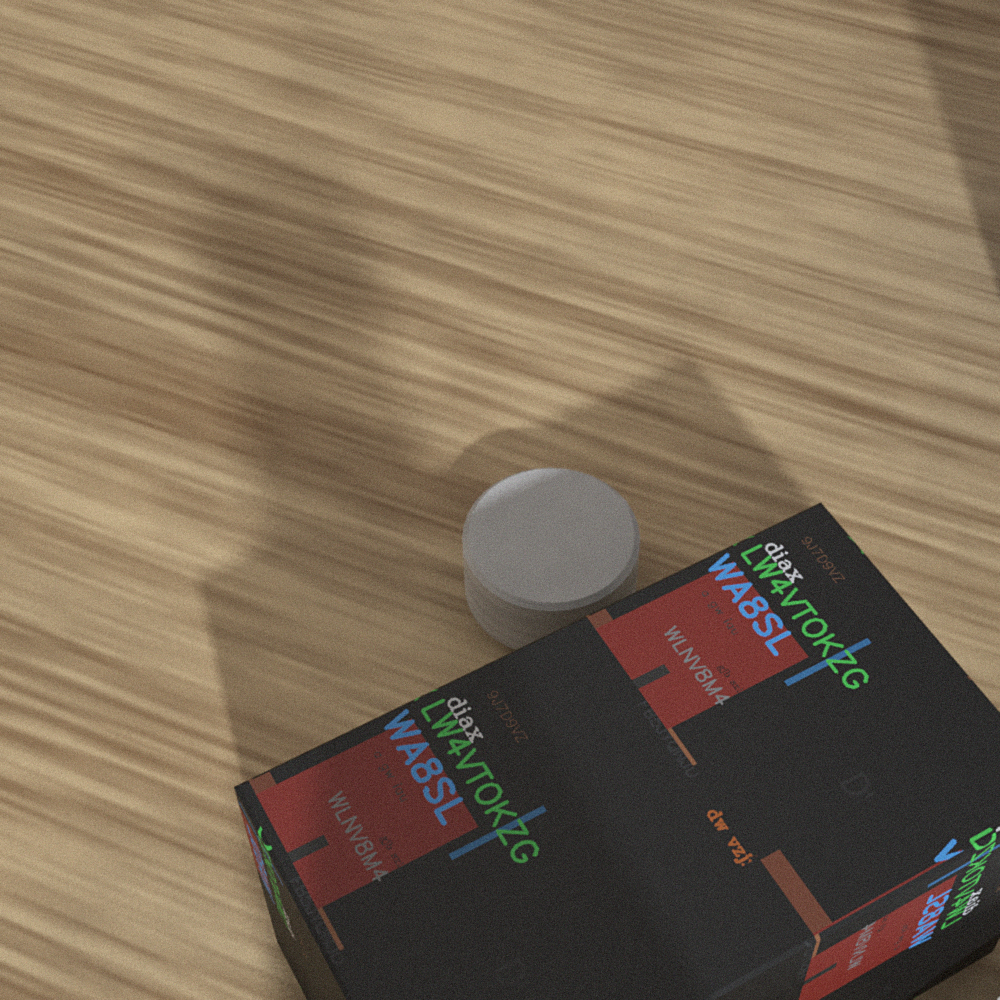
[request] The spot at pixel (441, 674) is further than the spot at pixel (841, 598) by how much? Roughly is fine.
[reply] 7 cm.
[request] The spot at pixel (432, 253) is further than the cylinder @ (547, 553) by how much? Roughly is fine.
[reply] 9 cm.
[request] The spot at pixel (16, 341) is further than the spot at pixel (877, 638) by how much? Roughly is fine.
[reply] 14 cm.
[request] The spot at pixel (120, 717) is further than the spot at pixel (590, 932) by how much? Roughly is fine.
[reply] 10 cm.
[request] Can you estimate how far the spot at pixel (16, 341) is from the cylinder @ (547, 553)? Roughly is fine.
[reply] 16 cm.
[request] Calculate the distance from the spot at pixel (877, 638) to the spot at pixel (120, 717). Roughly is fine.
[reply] 17 cm.
